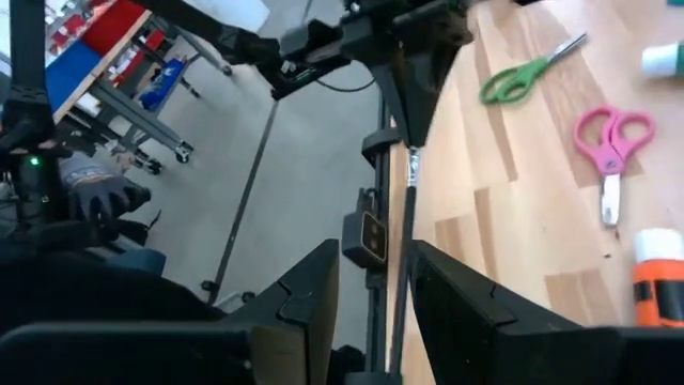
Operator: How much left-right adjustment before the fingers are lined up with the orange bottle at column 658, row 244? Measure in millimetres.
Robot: 195 right
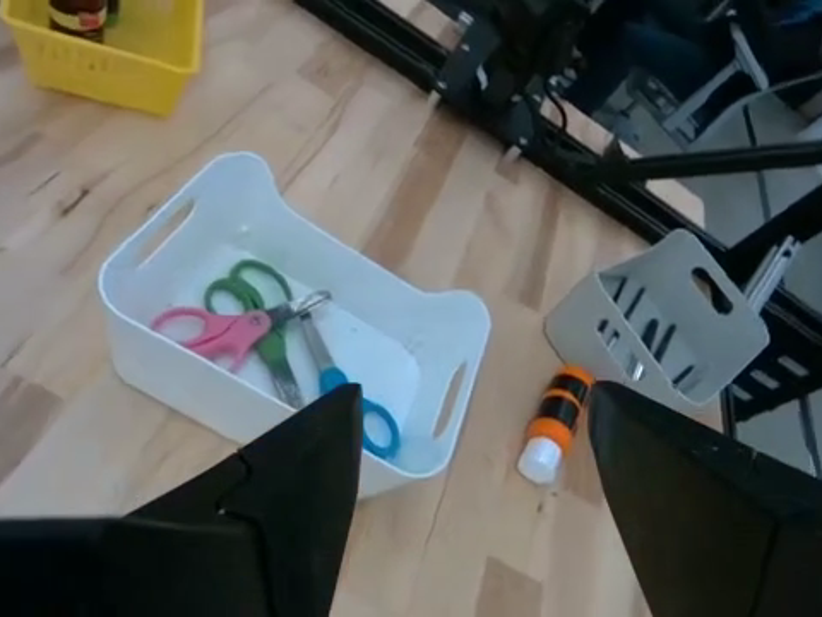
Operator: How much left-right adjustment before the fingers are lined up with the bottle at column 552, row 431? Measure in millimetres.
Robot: 75 right
